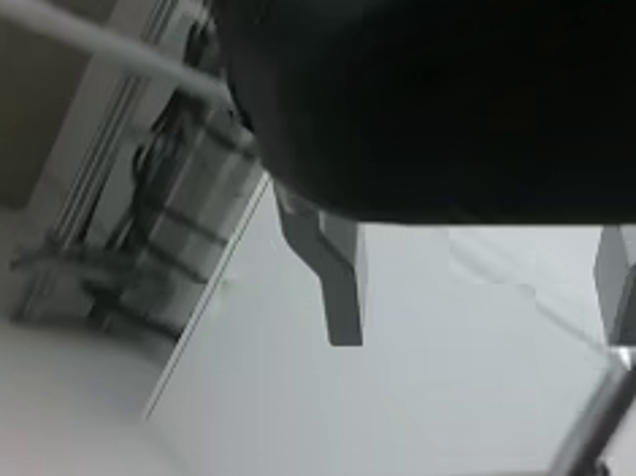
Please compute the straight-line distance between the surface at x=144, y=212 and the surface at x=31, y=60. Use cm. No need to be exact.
About 64 centimetres, straight-line.
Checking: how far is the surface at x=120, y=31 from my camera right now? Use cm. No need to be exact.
The depth is 225 centimetres.
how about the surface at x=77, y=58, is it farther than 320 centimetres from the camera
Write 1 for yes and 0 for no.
0
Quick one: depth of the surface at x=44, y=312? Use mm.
The surface at x=44, y=312 sits about 2027 millimetres away.
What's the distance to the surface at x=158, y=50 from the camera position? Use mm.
It's roughly 1938 millimetres from the lens.
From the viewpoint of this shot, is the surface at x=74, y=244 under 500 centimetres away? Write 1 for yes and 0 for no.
1
